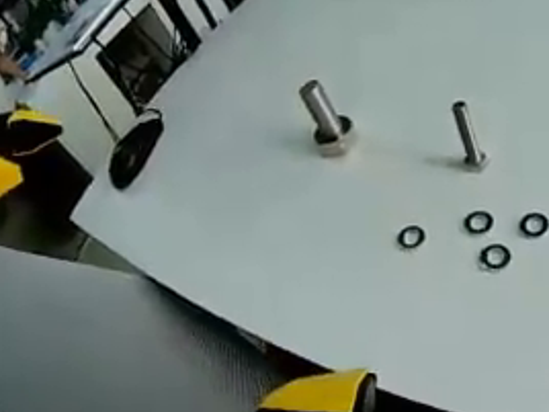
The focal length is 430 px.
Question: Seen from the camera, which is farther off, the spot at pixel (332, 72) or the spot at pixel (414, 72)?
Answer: the spot at pixel (332, 72)

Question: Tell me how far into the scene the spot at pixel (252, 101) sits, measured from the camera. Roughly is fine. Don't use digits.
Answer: fifty-one centimetres

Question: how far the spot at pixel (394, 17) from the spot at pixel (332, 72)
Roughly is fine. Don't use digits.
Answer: eleven centimetres

